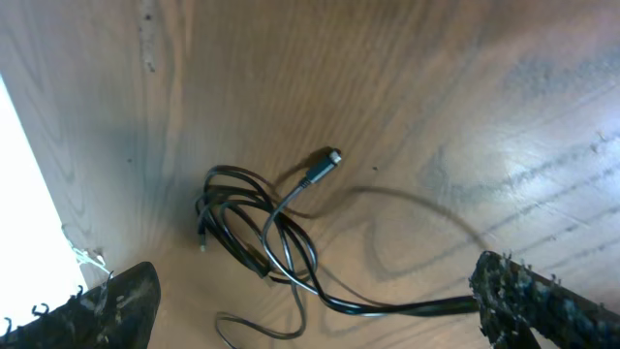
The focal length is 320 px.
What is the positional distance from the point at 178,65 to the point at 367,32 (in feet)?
0.515

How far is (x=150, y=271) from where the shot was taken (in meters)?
0.092

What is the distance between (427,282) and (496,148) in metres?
0.116

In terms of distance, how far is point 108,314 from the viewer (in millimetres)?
73

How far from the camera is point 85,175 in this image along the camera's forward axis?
48.0cm

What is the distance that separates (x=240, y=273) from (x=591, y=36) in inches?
14.29

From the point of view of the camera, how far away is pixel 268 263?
12.88 inches

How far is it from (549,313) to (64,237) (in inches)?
39.00

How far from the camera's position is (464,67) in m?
0.145

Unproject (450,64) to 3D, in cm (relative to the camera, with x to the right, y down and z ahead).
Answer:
(6.8, -5.1, 14.7)

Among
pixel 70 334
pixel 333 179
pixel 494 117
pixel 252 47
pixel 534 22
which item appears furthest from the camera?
pixel 333 179

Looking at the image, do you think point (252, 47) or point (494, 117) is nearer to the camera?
point (494, 117)

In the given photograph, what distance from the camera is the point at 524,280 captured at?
3.03 inches

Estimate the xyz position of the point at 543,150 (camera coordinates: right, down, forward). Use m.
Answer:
(0.111, -0.010, 0.145)

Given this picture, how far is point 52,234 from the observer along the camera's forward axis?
0.744m

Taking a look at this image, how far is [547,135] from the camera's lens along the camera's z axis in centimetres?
14.1

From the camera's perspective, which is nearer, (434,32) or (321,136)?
(434,32)

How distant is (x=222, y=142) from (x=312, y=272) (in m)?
0.140

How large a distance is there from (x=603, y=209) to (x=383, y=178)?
10.6cm

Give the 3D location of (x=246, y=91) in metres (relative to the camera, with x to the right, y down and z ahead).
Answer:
(-0.043, -0.057, 0.222)

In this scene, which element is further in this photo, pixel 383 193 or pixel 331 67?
pixel 383 193

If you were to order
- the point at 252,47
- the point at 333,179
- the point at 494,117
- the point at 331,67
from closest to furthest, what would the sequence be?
the point at 494,117
the point at 331,67
the point at 252,47
the point at 333,179

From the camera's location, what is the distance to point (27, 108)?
45.8 cm
